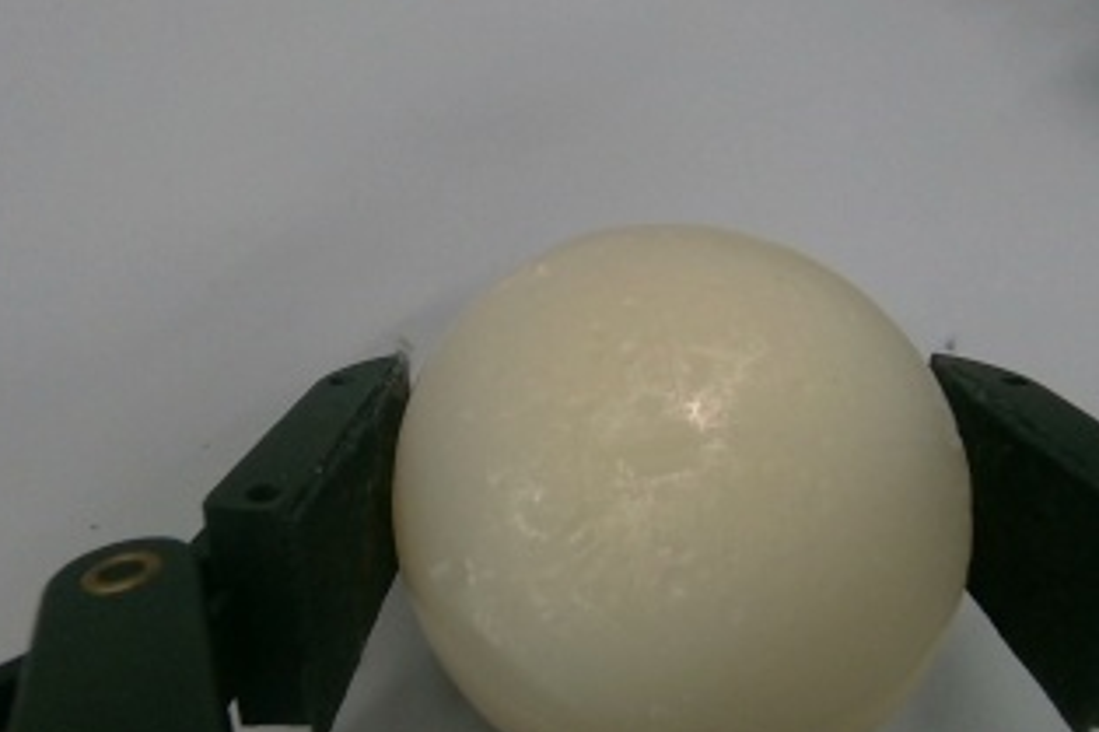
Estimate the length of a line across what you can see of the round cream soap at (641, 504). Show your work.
True span ≈ 5.9 cm
Endpoints: (397, 504), (967, 504)
Span in pixels = 967 − 397 = 570 px
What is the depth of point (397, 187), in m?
0.14
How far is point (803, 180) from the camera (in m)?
0.15
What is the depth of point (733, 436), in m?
0.07
